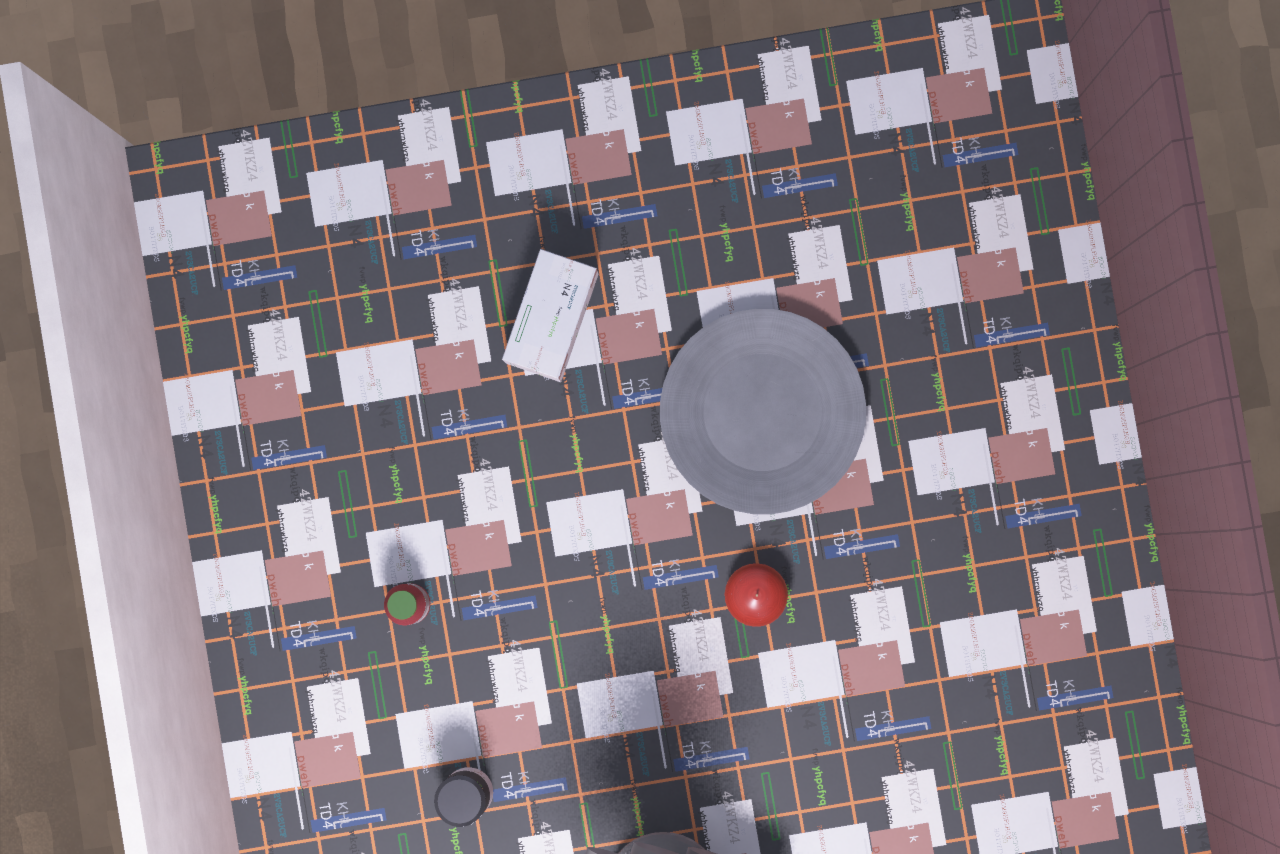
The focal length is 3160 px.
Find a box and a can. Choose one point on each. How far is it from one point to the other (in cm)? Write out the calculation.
Box: pixel (550, 315), depth ≈ 334.0 cm
Can: pixel (463, 797), depth ≈ 325.9 cm
Difference across the image ≈ 50.7 cm
Depth difference = 334.0 - 325.9 = 8.1 cm
Total distance = √(difference across the image² + depth difference²) = √(50.7² + 8.1²) = 51.3 cm
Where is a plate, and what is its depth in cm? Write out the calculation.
Location: (762, 411)
Opposite edges: (660, 412), (865, 412)
Size in the image = 865 - 660 = 205 px
Real size ≈ 21.9 cm
Depth = focal length × real size / size in the image = 3160 × 21.9 / 205 = 337.6 cm
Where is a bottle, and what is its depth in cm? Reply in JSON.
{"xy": [407, 604], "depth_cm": 330.3}
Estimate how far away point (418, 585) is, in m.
3.399
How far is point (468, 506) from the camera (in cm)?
340.6
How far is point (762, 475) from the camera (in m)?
3.395
